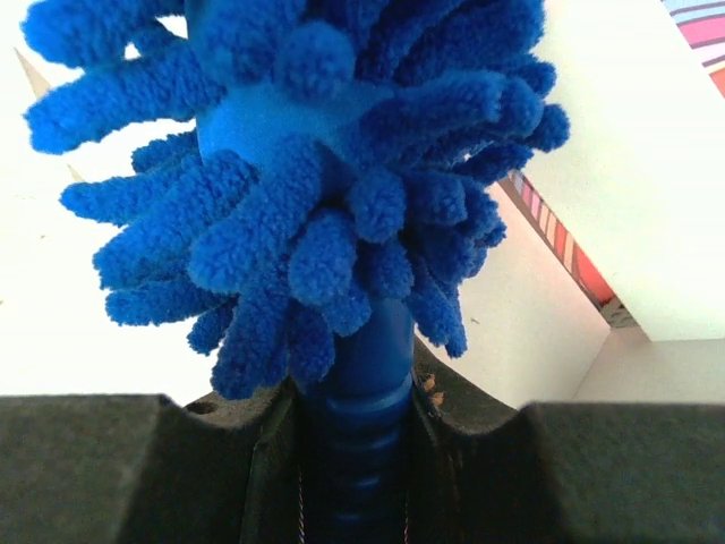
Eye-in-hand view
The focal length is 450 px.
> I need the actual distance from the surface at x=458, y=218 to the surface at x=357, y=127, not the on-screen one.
20 millimetres.
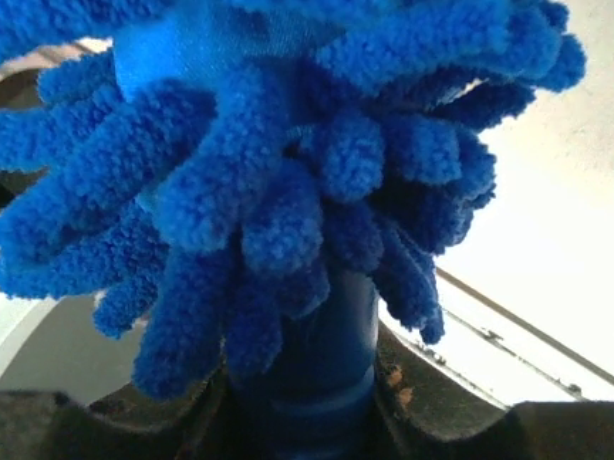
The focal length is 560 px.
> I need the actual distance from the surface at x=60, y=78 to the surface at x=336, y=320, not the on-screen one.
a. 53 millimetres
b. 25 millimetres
a
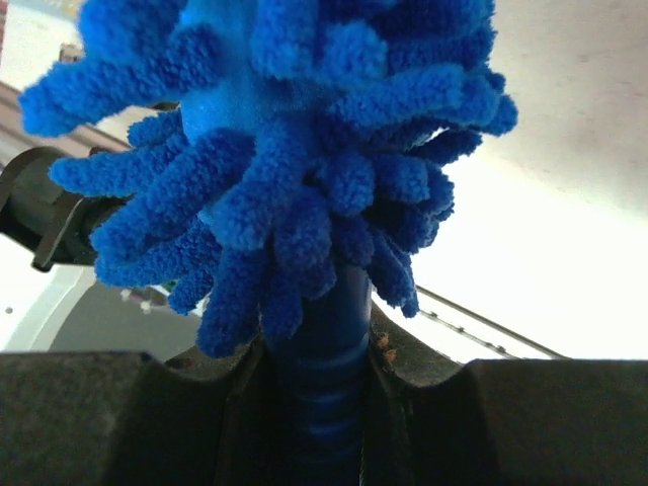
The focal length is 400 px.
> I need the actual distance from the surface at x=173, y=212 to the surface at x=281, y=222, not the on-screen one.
17 millimetres.
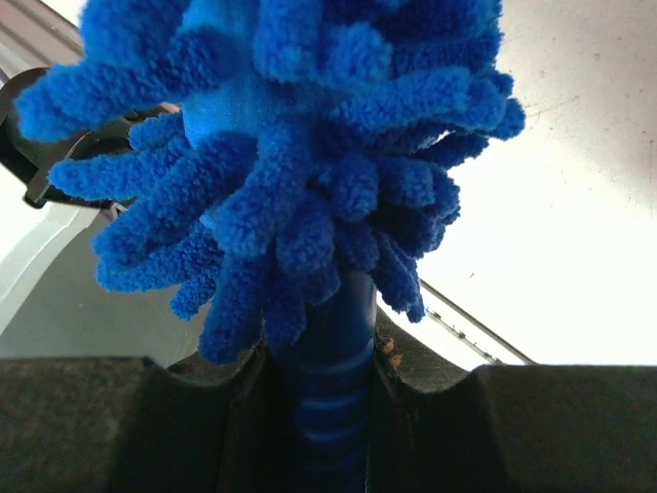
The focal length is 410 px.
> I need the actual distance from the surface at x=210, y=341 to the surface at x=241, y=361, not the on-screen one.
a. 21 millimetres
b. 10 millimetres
b
